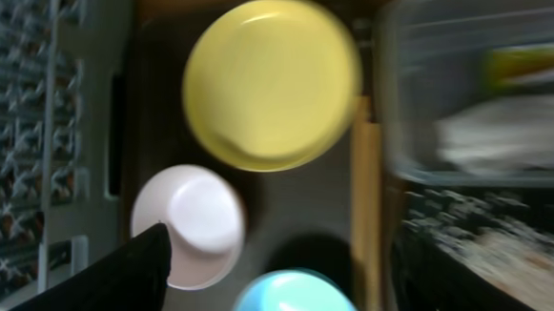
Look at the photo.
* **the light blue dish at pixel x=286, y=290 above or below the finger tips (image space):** Below.
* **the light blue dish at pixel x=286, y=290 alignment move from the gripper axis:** Right 9 millimetres, then down 198 millimetres.
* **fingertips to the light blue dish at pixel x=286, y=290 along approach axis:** 147 millimetres.
